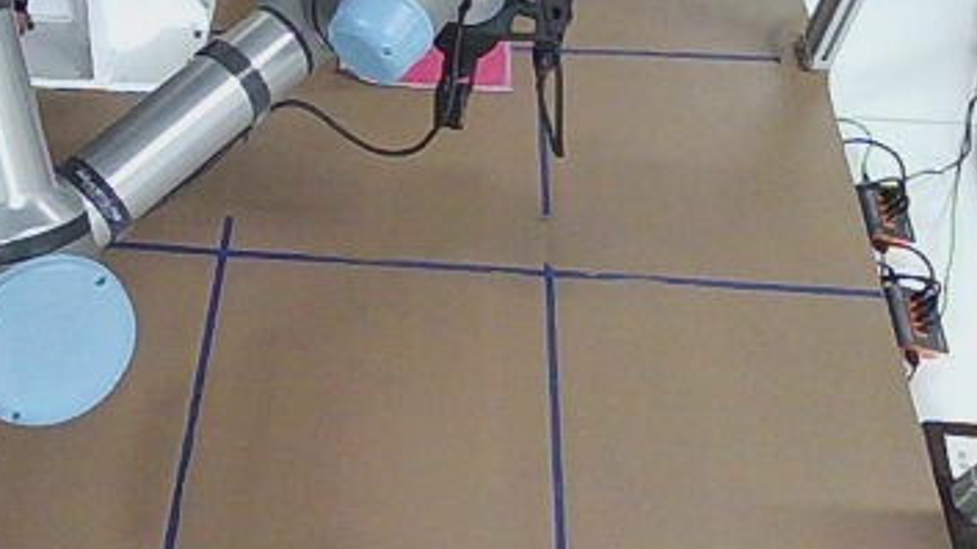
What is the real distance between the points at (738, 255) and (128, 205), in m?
0.785
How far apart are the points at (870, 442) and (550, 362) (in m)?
0.352
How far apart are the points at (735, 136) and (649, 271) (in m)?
0.272
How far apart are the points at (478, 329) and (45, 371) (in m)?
0.641
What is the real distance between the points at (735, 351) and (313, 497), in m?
0.518
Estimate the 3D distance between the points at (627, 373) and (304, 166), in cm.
49.0
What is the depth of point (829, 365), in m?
1.163
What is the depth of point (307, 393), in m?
1.142
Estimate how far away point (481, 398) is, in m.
1.141
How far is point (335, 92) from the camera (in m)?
1.413
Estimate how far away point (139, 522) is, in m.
1.055
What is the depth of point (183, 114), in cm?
84.8
